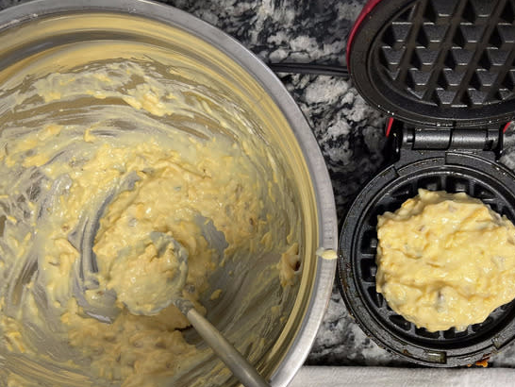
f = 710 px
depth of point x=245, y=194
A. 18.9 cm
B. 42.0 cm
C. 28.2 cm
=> B
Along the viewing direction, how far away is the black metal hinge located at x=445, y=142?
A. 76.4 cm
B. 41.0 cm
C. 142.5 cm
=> B
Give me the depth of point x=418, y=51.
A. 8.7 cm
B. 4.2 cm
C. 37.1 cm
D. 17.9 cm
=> C
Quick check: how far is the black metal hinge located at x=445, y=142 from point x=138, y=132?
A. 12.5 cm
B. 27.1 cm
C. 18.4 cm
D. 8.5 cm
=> C
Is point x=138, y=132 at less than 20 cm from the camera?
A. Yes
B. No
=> B
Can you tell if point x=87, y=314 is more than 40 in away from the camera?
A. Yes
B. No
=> B
